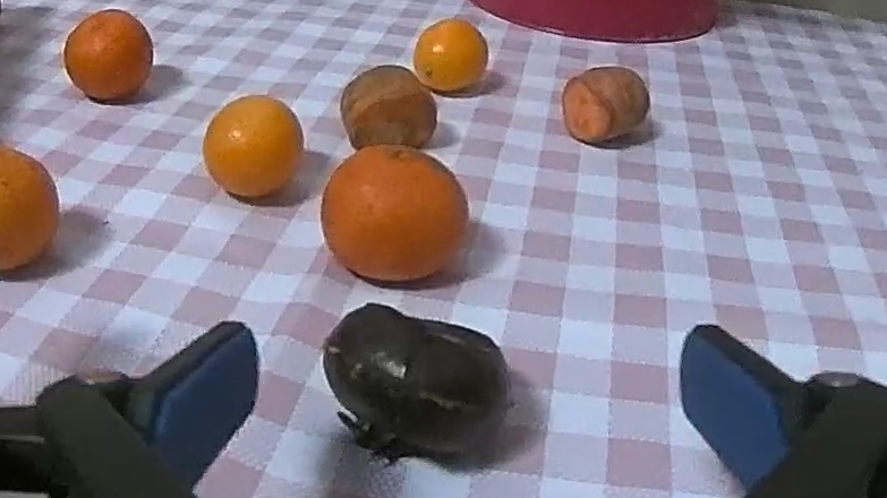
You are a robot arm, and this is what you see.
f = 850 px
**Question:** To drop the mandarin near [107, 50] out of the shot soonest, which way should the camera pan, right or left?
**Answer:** Right

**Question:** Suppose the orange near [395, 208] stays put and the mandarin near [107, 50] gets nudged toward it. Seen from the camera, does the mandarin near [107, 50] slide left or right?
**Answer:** Right

